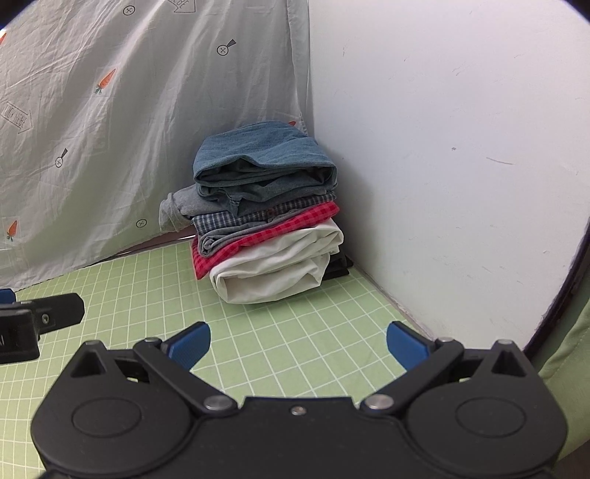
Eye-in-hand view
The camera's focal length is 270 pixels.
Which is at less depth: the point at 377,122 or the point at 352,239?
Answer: the point at 377,122
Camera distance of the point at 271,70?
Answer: 53.4 cm
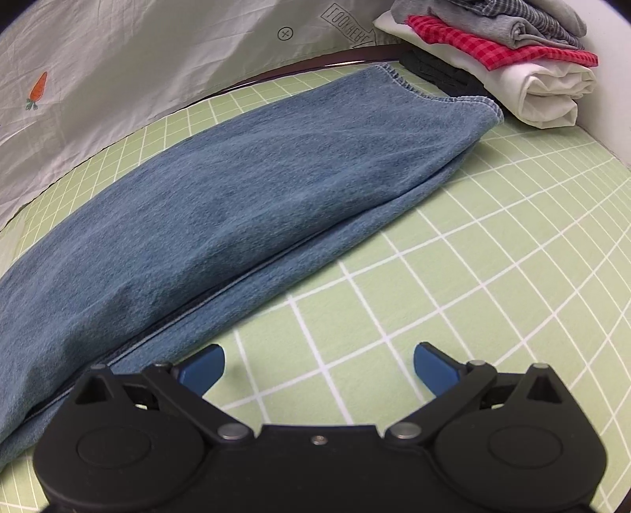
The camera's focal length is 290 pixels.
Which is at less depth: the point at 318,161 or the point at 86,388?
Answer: the point at 86,388
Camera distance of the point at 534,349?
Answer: 14.4 cm
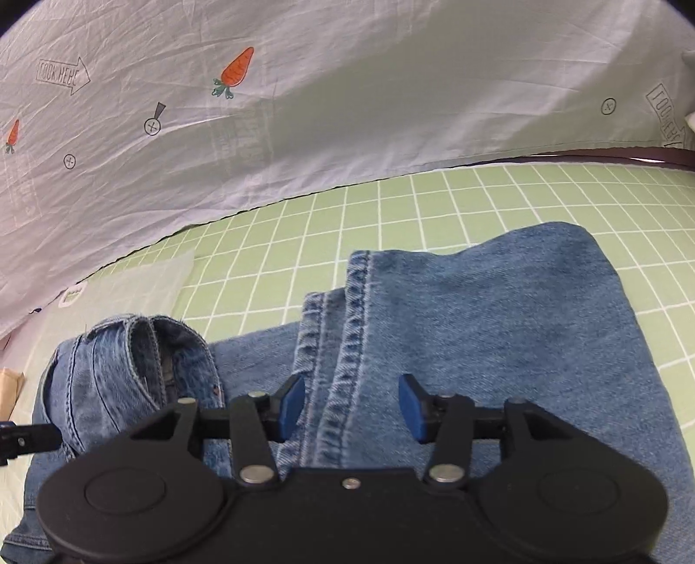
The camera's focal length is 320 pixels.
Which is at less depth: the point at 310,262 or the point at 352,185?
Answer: the point at 310,262
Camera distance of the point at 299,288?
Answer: 26.8 cm
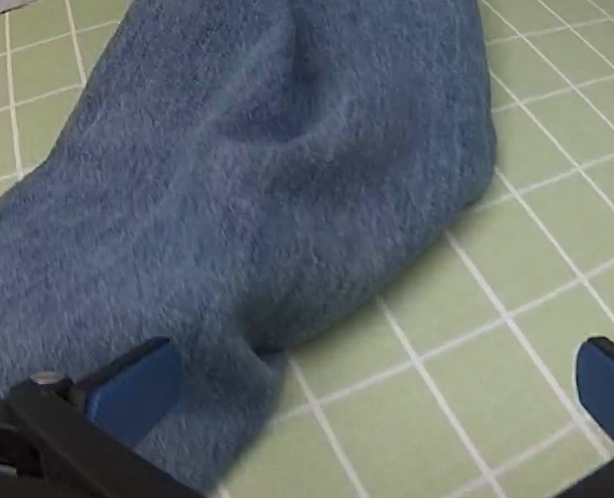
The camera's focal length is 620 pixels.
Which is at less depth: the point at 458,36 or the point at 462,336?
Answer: the point at 462,336
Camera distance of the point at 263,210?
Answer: 20.6 cm
